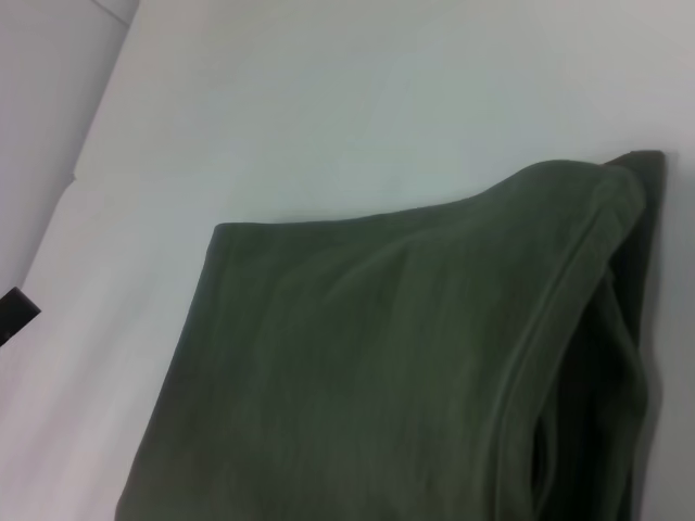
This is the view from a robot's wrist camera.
**How much distance separates the camera from point (261, 156)?
1. 46.1 centimetres 2. 21.7 centimetres 3. 98.0 centimetres**
1

**Point (23, 366) is how far from point (616, 493)?
1. 57.8 centimetres 2. 32.7 centimetres**
1

**What's the depth of point (23, 366) in this frame?
1. 62.6 centimetres 2. 29.9 centimetres**
1

**Looking at this photo, what's the depth of point (616, 493)?
1. 20.0 centimetres 2. 37.9 centimetres**
1

**In the actual world, point (417, 20) is how far from point (261, 156)?
1. 25.2 centimetres 2. 14.2 centimetres 3. 44.6 centimetres**
2

**Which is farther from the spot the photo was taken from, point (137, 376) or point (655, 59)?
1. point (137, 376) 2. point (655, 59)**
1

